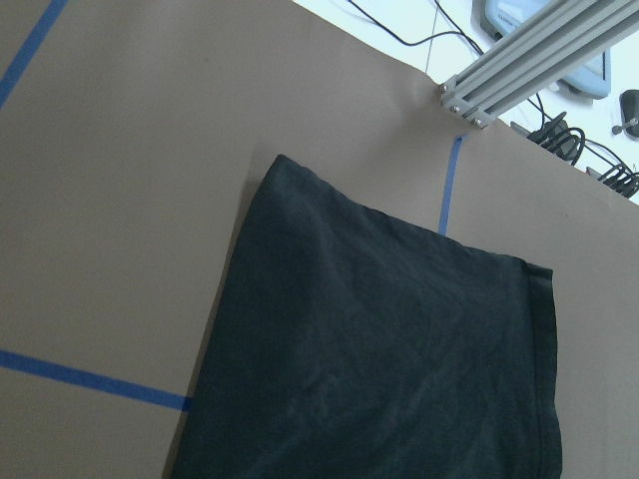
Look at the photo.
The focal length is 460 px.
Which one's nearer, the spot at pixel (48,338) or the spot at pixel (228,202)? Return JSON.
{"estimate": "spot at pixel (48,338)"}

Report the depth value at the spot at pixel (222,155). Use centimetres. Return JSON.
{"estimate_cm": 33.6}

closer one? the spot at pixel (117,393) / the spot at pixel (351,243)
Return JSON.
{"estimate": "spot at pixel (117,393)"}

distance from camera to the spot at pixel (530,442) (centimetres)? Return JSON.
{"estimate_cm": 45.8}

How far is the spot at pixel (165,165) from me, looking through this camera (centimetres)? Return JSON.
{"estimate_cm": 31.5}

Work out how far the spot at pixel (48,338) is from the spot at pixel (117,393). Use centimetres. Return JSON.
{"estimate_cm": 5.2}

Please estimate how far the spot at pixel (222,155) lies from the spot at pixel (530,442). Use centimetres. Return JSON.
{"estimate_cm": 40.1}

